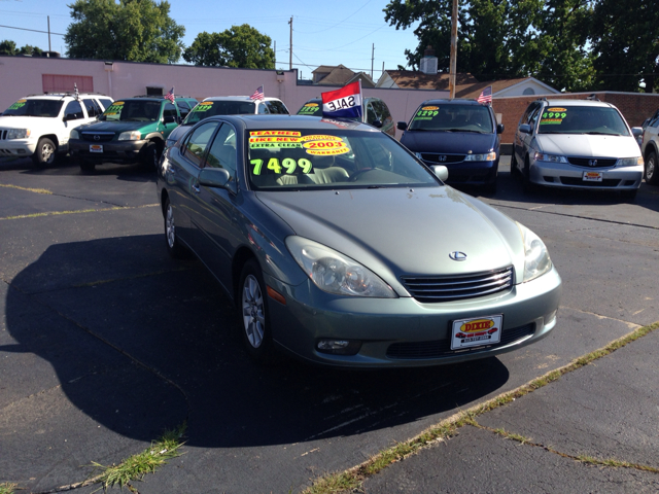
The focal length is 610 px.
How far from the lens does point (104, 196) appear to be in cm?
1041

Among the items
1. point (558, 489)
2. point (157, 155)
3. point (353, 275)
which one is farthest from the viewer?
point (157, 155)

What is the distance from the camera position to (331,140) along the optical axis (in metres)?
4.86

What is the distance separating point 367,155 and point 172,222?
235 cm

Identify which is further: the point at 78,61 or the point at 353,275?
the point at 78,61

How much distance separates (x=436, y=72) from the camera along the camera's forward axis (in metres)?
47.4

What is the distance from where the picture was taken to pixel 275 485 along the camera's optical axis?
8.76 ft

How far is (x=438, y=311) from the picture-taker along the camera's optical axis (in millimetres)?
3184

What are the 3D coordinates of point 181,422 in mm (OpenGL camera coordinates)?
(-767, -912, -3156)

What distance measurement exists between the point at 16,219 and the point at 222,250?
504 cm

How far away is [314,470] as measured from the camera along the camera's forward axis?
278cm

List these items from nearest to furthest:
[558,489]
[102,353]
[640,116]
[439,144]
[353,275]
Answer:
[558,489]
[353,275]
[102,353]
[439,144]
[640,116]

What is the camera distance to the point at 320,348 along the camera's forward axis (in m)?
3.25

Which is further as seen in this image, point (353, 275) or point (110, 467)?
point (353, 275)

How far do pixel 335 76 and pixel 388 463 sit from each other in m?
74.0

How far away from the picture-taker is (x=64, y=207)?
9.13 m

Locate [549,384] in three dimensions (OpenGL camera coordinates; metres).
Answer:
(1.32, -0.83, -3.66)

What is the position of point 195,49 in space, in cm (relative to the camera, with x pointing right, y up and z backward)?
(-1676, 2460, -7581)

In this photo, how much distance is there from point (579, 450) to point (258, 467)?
1.56 metres

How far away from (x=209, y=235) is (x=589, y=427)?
296 centimetres

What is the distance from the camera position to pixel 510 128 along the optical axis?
1192 inches

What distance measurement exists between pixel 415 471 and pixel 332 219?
1.60m

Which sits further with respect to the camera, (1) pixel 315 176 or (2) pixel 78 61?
(2) pixel 78 61
